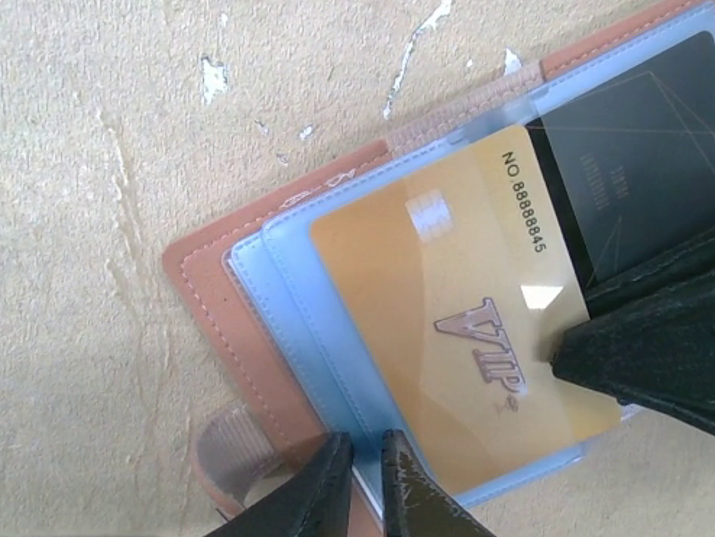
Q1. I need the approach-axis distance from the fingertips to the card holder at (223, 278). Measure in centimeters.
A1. 2.2cm

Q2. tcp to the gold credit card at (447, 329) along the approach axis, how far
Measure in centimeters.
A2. 1.5cm

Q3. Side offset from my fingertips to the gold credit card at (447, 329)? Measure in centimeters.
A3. 2.1cm right

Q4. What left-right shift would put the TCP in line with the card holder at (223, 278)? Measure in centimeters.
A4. 3.3cm left

